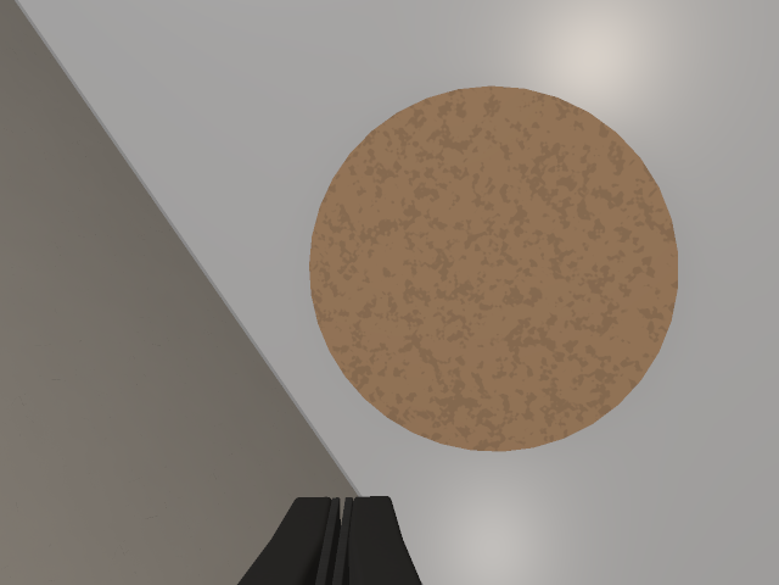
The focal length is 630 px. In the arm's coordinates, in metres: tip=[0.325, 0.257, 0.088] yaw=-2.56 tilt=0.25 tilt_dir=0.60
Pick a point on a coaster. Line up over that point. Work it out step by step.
Coaster: at (493, 268)
Spot straight below the gripper: (390, 459)
Error right in the picture ~ 0.026 m
Error up in the picture ~ 0.050 m
Picture right, in the arm's axes = (cos(yaw), sin(yaw)) = (cos(-2.56), sin(-2.56)) = (-0.836, -0.549)
Picture up, in the arm's axes = (-sin(yaw), cos(yaw)) = (0.549, -0.836)
Move = error right * picture right + error up * picture up = 0.026 * (-0.836, -0.549) + 0.050 * (0.549, -0.836) = (0.006, -0.056) m
Target = tip + move = (0.325, 0.257) + (0.006, -0.056) = (0.331, 0.201) m
Distance to move = sqrt(0.006**2 + (-0.056)**2) = 0.056 m
Lined up already (within 0.02 m)? 0.056 >= 0.02, so no
